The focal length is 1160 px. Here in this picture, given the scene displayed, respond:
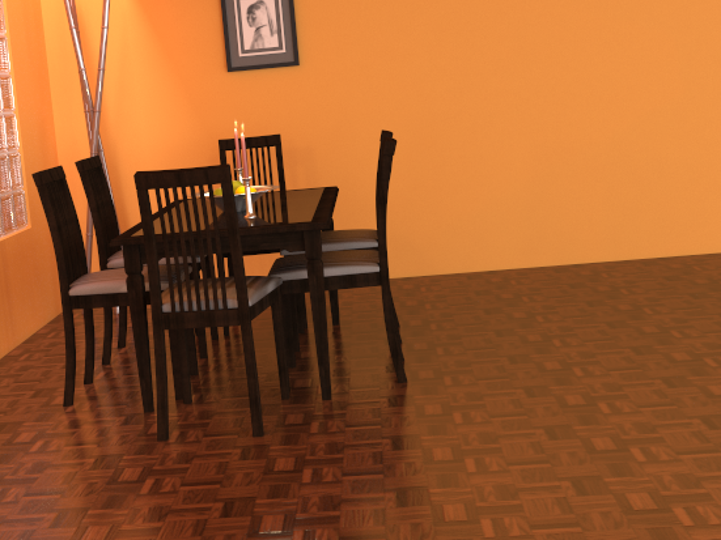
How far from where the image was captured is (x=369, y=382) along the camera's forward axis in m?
3.92

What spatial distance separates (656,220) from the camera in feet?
19.1

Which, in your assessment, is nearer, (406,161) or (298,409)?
(298,409)

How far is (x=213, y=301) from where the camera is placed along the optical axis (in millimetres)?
3382

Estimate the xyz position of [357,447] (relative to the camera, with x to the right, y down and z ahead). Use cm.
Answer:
(-1, 49, 323)

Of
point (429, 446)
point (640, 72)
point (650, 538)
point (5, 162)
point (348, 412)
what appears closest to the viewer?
point (650, 538)

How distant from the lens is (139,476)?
10.3ft

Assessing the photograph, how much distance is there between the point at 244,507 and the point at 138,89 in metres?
3.37

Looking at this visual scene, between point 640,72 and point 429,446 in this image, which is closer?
point 429,446

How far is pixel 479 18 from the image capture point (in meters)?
5.68

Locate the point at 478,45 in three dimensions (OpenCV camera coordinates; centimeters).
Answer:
(58, -111, 570)

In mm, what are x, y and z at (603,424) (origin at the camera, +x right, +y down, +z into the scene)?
(667, 423, 3287)

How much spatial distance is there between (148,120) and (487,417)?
299cm

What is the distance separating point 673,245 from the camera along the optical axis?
5859mm

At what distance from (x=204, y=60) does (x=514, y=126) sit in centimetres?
157

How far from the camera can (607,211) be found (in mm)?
5832

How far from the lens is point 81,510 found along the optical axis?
9.50ft

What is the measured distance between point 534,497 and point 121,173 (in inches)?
141

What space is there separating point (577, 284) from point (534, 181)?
2.30 feet

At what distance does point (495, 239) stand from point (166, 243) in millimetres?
2792

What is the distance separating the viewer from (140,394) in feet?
13.1

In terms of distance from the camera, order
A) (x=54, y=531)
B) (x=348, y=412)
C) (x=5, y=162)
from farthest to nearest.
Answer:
(x=5, y=162) > (x=348, y=412) > (x=54, y=531)

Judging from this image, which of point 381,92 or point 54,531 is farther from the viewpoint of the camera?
point 381,92
